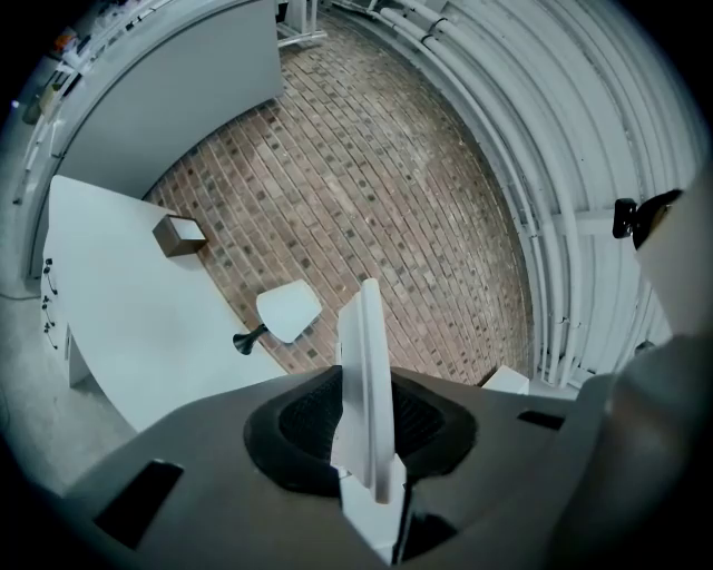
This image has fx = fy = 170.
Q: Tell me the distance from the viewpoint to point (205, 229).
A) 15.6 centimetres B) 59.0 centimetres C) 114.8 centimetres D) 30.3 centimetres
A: B
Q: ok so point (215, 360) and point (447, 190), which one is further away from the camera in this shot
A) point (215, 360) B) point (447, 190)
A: B
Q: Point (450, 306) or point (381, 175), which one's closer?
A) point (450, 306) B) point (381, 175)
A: B
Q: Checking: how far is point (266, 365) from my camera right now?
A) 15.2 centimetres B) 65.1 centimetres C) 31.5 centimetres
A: B
